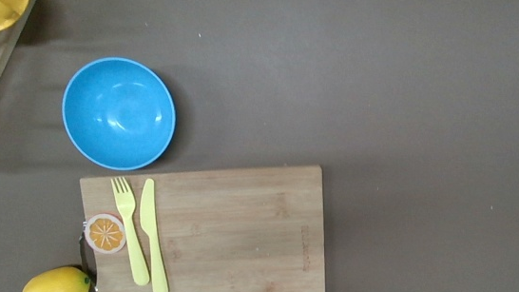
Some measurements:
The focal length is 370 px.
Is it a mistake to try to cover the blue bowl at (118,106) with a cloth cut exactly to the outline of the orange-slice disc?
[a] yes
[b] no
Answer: a
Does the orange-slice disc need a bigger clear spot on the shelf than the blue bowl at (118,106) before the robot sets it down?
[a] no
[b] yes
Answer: a
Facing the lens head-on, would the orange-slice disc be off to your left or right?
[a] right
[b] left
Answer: a
